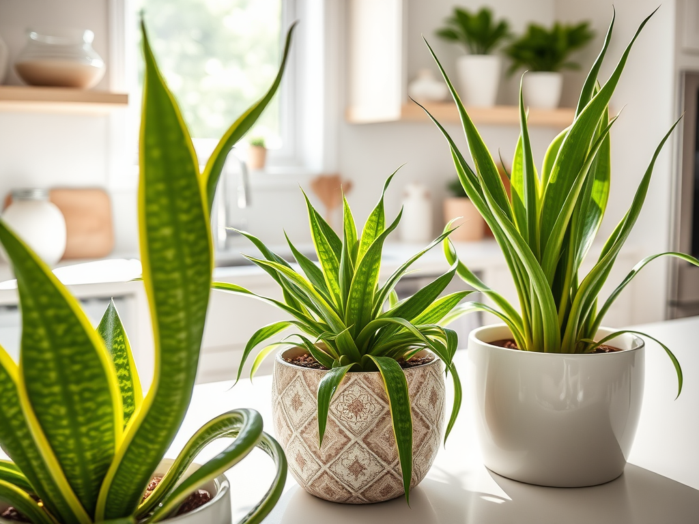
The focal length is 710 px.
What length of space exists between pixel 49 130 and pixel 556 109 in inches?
88.4

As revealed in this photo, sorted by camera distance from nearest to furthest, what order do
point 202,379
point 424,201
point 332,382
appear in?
point 332,382, point 202,379, point 424,201

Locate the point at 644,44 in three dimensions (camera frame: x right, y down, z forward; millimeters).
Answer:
(1329, -982, 3178)

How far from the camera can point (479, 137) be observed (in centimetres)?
65

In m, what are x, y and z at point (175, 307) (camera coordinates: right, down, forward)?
(-0.09, 0.02, 0.36)

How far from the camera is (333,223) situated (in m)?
3.14

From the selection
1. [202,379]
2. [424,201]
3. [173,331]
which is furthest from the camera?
[424,201]

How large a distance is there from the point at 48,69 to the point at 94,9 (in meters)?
0.43

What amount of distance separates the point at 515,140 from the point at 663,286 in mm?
1059

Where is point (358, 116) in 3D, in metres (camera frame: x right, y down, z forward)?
(0.04, -0.63, 3.05)

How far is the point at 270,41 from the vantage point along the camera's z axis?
10.3 feet

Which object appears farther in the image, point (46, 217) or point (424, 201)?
point (424, 201)

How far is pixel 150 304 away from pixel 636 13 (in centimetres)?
334

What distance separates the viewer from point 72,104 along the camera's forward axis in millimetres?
2299

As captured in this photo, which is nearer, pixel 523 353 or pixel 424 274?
pixel 523 353

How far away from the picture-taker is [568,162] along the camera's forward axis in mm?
625

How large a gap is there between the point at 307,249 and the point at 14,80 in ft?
4.17

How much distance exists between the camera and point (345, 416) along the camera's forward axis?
0.58 metres

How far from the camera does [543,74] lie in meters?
3.27

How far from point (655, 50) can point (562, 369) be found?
2.94m

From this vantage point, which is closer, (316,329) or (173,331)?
(173,331)

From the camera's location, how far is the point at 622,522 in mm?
591

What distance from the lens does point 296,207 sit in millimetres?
3117
